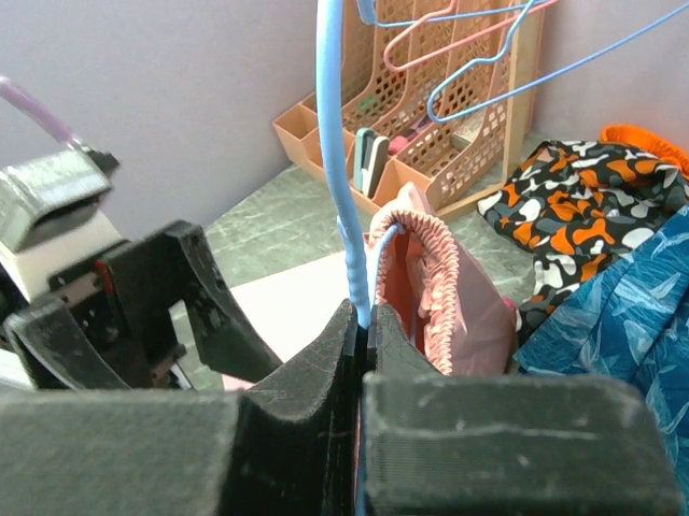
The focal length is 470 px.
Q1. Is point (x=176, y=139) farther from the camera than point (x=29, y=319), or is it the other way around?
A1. Point (x=176, y=139), I'd say.

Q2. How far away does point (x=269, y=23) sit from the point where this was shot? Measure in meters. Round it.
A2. I'd say 0.75 metres.

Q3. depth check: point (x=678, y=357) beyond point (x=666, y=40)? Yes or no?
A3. no

